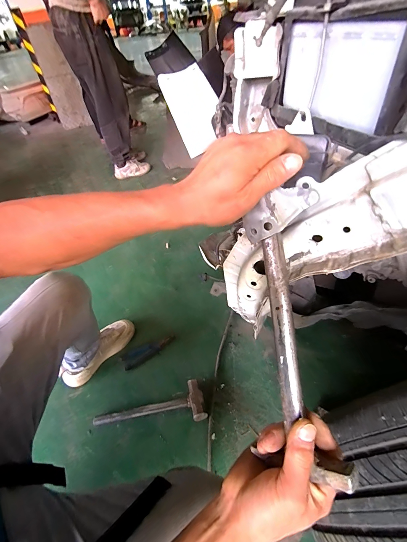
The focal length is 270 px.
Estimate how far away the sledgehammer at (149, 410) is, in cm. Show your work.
Edges: (93, 425), (198, 383)
Real span across the view ≈ 32.6 cm
Apparent span = sqrt((198 - 93)^2 + (425 - 383)^2) = 113 px
Distance from the camera = focal length * real span / apparent span = 270 * 32.6 / 113 = 77.9 cm
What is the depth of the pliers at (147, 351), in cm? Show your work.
Edges: (122, 362), (175, 337)
Real span across the view ≈ 20.0 cm
Apparent span = sqrt((175 - 122)^2 + (362 - 337)^2) = 59 px
Distance from the camera = focal length * real span / apparent span = 270 * 20.0 / 59 = 91.5 cm
